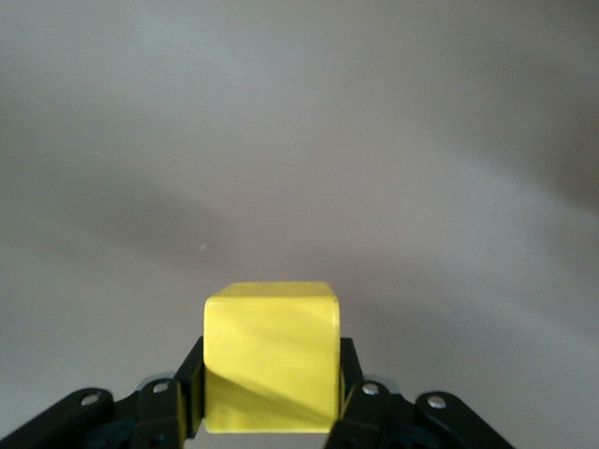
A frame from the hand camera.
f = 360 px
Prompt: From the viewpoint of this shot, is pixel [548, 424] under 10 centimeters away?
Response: no

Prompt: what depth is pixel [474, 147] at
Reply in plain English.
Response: It's about 30.7 centimeters away.

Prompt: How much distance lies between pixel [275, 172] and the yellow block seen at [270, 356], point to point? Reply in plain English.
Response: Estimated: 21.2 centimeters.

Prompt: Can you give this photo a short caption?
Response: A yellow block held between black gripper fingers against a plain grey background.

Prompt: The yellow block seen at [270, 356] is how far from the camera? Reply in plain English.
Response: 13.2 centimeters or so.

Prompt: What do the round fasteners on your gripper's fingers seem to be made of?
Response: They look like they're made of shiny, silvery metal.

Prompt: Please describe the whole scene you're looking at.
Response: My black gripper fingers come in from the bottom of the view, with a bright yellow block between them. Behind it is a plain grey surface with soft shadows and a few tiny pale specks. I don't see any other objects around.

